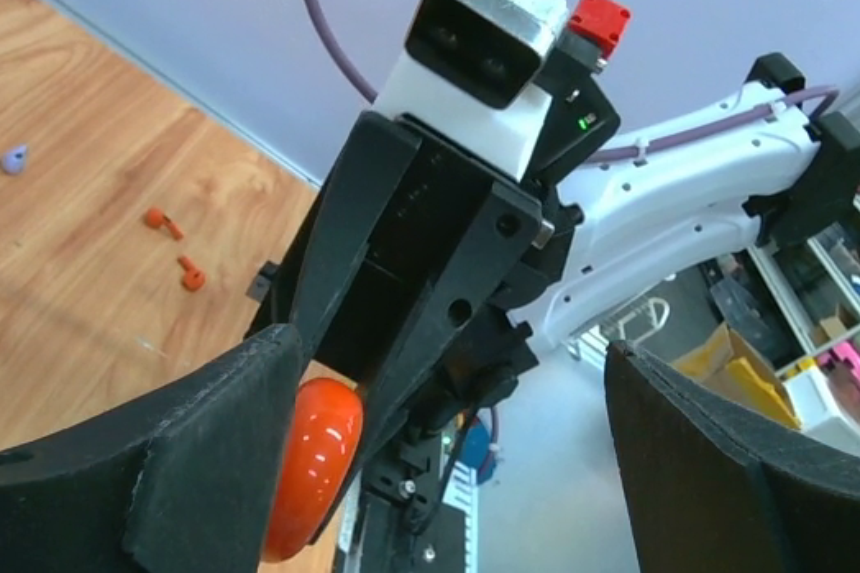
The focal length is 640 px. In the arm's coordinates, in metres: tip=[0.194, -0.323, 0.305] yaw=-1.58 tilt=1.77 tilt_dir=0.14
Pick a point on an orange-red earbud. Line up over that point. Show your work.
Orange-red earbud: pixel (329, 406)
Spot straight below the gripper: (351, 431)
Offset right in the image ≈ -0.009 m
Offset up in the image ≈ 0.003 m
Image right, in the arm's axes = (cos(yaw), sin(yaw)) = (cos(-1.58), sin(-1.58)) = (-0.009, -1.000)
Image up, in the arm's axes = (-sin(yaw), cos(yaw)) = (1.000, -0.009)
Move = offset right * image right + offset up * image up = -0.009 * (-0.009, -1.000) + 0.003 * (1.000, -0.009) = (0.003, 0.009) m
Target = tip + move = (0.194, -0.323) + (0.003, 0.009) = (0.197, -0.314) m
Length of the move = sqrt(0.003^2 + 0.009^2) = 0.009 m
Lined up already (within 0.02 m)? 0.009 < 0.02, so yes
